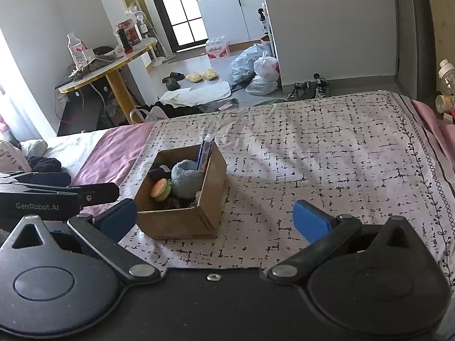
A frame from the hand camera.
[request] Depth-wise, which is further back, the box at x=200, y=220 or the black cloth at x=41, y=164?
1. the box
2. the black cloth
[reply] 2.
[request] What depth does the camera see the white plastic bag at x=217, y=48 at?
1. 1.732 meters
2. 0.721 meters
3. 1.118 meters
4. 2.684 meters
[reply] 4.
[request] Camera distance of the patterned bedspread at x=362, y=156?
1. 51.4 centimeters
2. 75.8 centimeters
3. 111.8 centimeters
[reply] 1.
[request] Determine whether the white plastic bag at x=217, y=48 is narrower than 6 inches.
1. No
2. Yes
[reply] 1.
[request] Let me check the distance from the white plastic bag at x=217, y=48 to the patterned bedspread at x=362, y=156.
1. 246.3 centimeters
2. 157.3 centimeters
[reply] 1.
